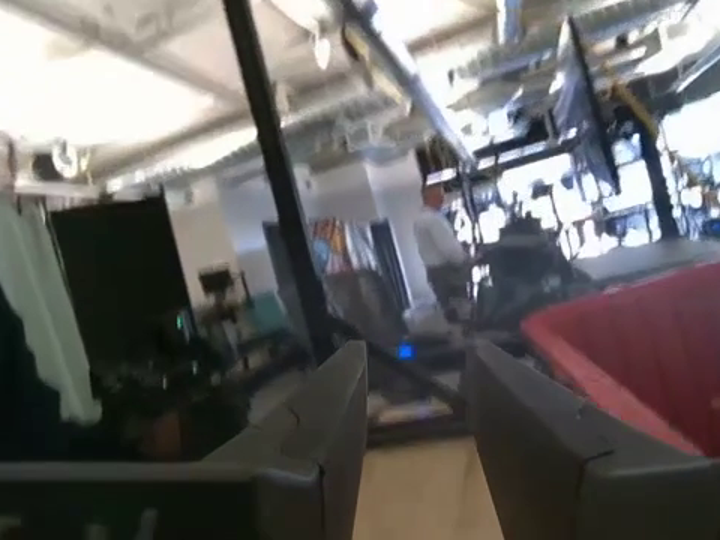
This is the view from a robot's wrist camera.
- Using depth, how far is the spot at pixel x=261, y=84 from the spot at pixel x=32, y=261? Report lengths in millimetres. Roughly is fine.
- ~1784 mm
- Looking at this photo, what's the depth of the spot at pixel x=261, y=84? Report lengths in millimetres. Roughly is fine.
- ~805 mm
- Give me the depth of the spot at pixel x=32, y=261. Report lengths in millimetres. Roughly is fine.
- ~2083 mm
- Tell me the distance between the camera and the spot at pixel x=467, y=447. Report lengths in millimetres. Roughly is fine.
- ~718 mm
